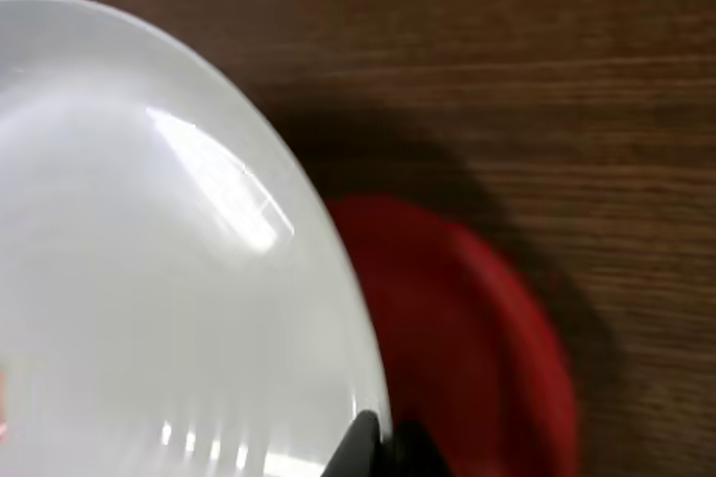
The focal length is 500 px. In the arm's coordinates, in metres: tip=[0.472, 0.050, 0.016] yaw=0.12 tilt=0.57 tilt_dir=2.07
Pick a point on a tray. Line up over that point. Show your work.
Tray: at (470, 363)
Where the gripper would land: (411, 409)
Error right in the image ≈ 0.014 m
Error up in the image ≈ 0.011 m
Image right, in the arm's axes = (cos(yaw), sin(yaw)) = (cos(0.12), sin(0.12)) = (0.993, 0.120)
Image up, in the arm's axes = (-sin(yaw), cos(yaw)) = (-0.120, 0.993)
Move = error right × image right + error up × image up = 0.014 × (0.993, 0.120) + 0.011 × (-0.120, 0.993) = (0.013, 0.013) m
Target = tip + move = (0.472, 0.050) + (0.013, 0.013) = (0.485, 0.063) m
Distance to move = √(0.013² + 0.013²) = 0.018 m
Lined up before moving (within 0.02 m)? 0.018 < 0.02, so yes
